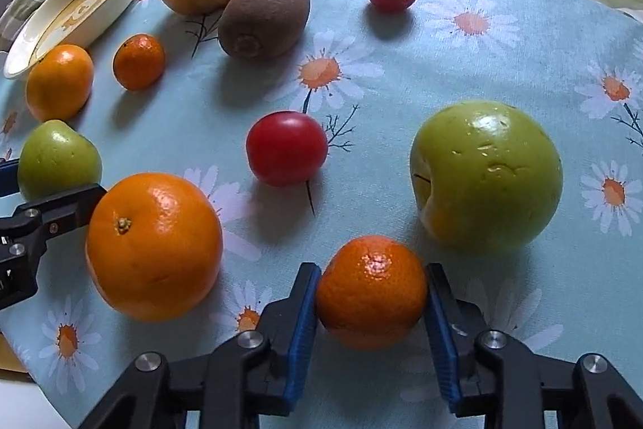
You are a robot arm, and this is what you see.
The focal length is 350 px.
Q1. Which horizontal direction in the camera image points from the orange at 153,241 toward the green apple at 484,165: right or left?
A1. Right.

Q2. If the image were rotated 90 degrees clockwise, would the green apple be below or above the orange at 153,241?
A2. Below.

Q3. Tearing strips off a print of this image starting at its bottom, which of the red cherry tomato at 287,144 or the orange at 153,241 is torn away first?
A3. The orange.

